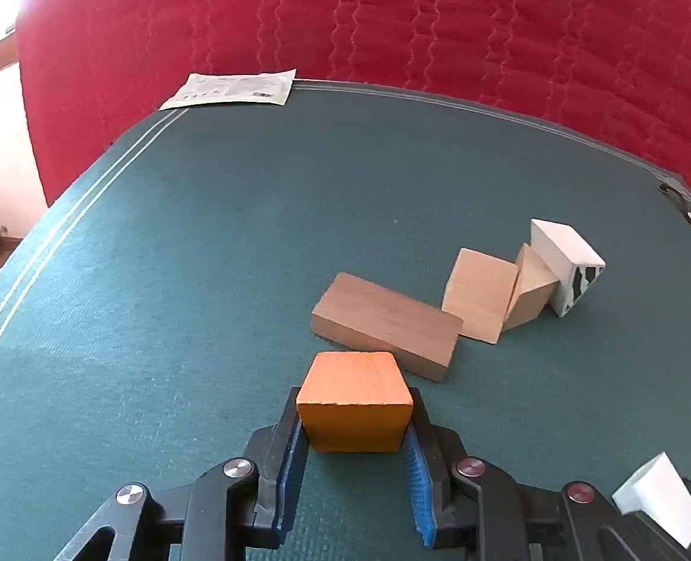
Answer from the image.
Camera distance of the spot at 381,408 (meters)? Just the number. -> 0.090
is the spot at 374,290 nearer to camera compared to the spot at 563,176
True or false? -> true
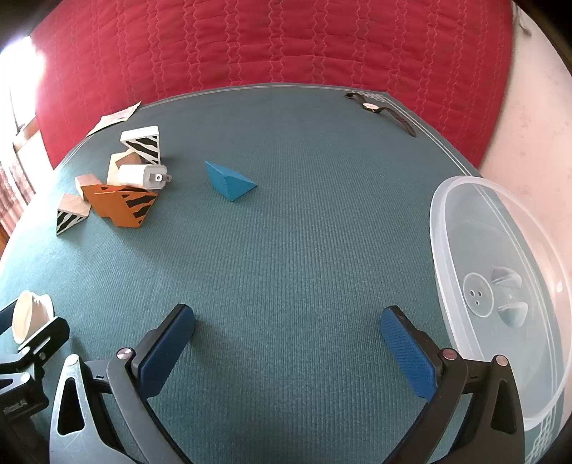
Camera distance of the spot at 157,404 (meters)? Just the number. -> 0.080
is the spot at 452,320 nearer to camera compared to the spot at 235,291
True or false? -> true
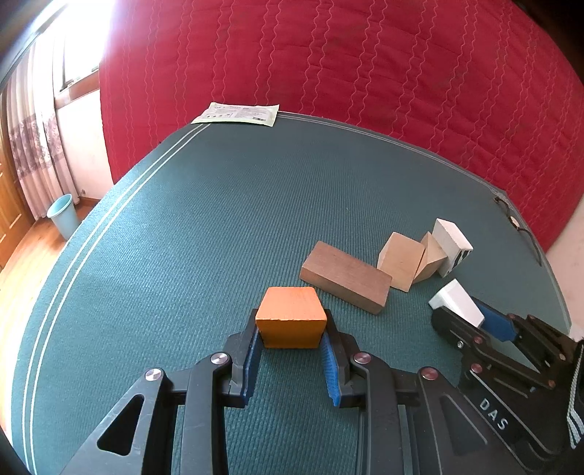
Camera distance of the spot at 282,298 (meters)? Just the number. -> 0.112
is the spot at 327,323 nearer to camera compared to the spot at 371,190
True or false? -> true
